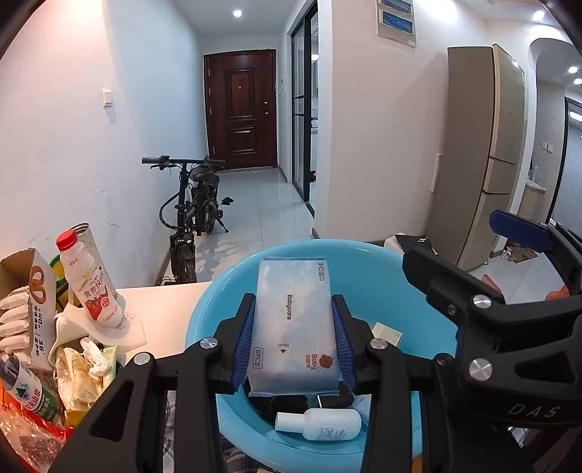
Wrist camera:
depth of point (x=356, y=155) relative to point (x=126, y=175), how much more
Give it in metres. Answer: 0.35 metres
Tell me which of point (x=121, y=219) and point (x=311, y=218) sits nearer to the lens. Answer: point (x=121, y=219)
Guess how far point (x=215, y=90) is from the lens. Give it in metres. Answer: 3.05 metres
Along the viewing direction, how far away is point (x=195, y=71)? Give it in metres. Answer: 2.39 metres
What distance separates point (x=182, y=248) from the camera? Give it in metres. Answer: 1.17 metres
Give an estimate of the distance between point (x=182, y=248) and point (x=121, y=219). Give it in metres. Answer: 0.40 metres
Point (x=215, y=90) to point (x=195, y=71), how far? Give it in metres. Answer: 0.68 metres
